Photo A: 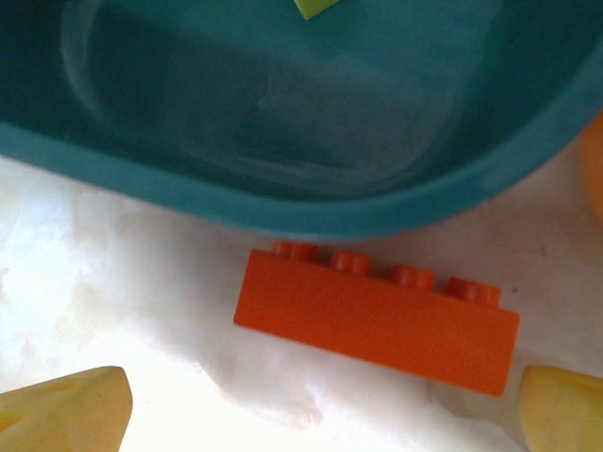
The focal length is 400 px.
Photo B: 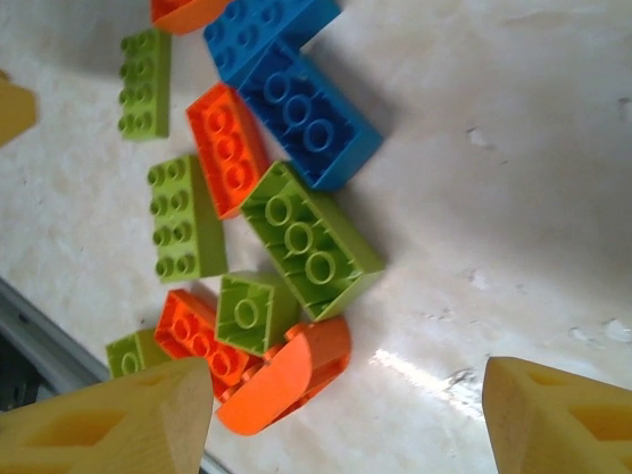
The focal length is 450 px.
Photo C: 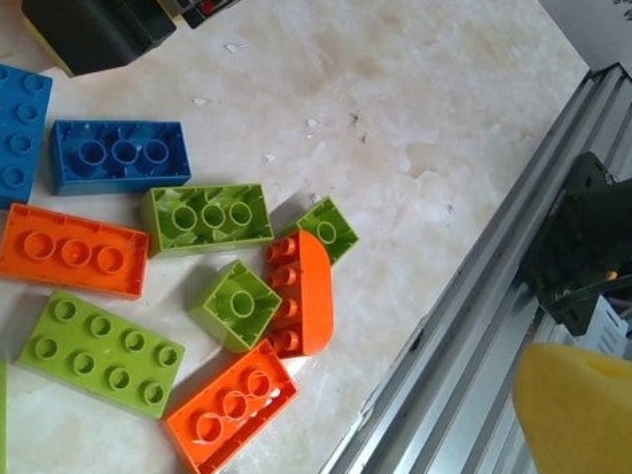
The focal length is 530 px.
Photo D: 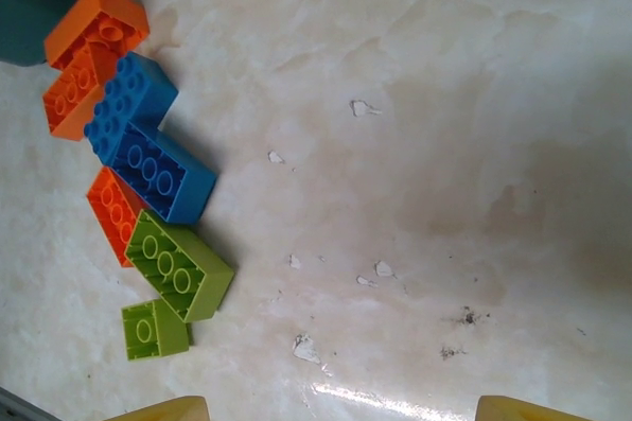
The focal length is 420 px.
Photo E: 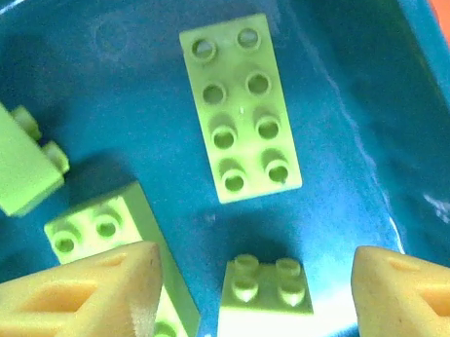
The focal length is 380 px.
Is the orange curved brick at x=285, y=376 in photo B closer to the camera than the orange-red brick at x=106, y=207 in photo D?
Yes.
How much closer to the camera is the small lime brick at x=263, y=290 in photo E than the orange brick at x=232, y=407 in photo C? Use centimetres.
11.6 cm.
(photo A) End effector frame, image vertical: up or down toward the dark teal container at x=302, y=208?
Up.
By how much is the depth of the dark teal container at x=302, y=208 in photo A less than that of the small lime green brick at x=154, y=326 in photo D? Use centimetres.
17.5 cm.
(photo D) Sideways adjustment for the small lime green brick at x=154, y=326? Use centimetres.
10.4 cm left.
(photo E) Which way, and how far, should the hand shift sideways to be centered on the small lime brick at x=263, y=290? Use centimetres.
0.2 cm right.
